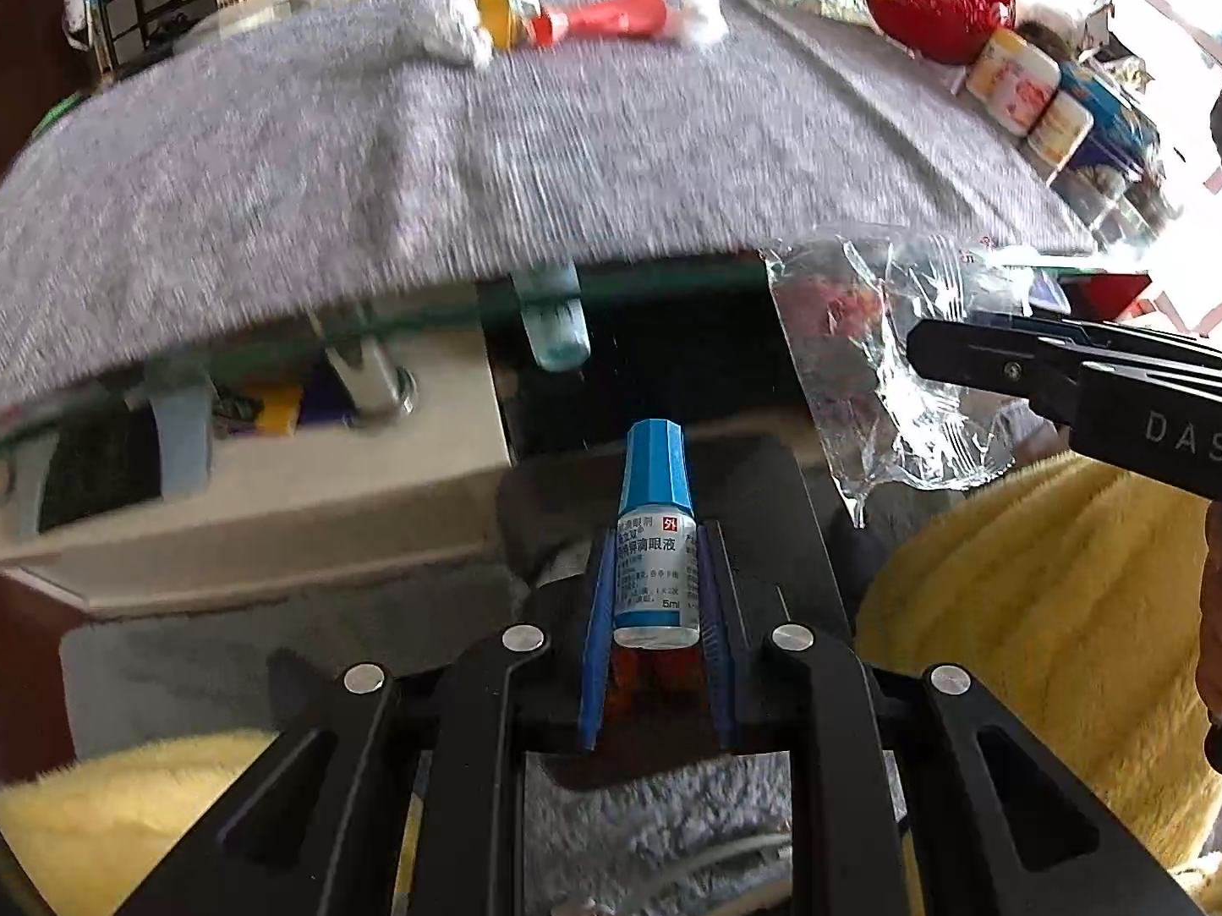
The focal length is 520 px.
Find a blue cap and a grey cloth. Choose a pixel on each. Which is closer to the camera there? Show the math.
Blue cap: pixel (655, 449), depth ≈ 13.2 cm
Grey cloth: pixel (303, 163), depth ≈ 17.7 cm
Depths: 13.2 < 17.7
Closer: blue cap
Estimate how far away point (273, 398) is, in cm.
27.6
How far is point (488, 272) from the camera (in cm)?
16.4
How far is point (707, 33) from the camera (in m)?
0.286
